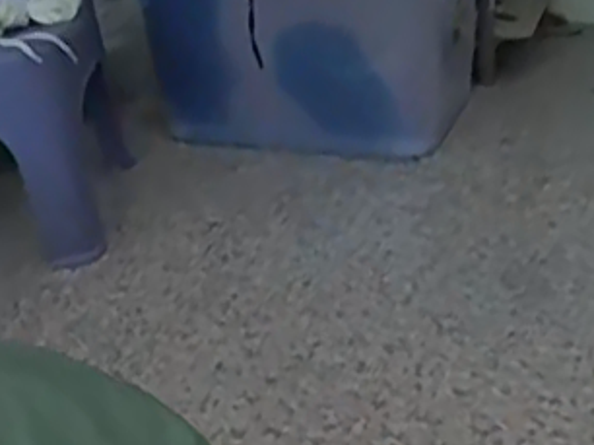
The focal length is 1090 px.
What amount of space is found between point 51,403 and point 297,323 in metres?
0.603

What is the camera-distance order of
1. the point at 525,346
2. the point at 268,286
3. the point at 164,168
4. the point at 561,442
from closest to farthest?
1. the point at 561,442
2. the point at 525,346
3. the point at 268,286
4. the point at 164,168

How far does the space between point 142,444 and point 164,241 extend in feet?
2.535

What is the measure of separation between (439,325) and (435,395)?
13.3 cm

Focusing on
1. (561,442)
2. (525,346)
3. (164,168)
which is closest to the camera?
(561,442)

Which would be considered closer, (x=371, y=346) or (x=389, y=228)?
(x=371, y=346)

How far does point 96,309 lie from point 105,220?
240mm

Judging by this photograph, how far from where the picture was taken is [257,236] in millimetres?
1625

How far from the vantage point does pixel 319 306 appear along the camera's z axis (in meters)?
1.460

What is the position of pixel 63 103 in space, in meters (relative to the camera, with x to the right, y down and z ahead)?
(-0.336, -0.170, 1.567)

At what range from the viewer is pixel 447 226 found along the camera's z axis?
63.29 inches

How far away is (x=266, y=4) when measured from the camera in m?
1.688

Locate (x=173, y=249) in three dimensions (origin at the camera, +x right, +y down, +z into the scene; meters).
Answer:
(-0.182, 0.040, 1.621)

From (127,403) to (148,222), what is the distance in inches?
32.01

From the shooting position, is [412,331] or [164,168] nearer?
[412,331]

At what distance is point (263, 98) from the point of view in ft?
5.985

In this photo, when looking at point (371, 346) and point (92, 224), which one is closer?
point (371, 346)

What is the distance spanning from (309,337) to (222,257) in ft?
0.845

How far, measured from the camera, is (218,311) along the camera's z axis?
146.3 cm

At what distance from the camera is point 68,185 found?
1.597 metres

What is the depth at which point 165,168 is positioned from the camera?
1826mm

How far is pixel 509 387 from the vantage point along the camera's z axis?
4.216 ft

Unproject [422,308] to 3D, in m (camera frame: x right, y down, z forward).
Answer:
(0.162, 0.110, 1.421)
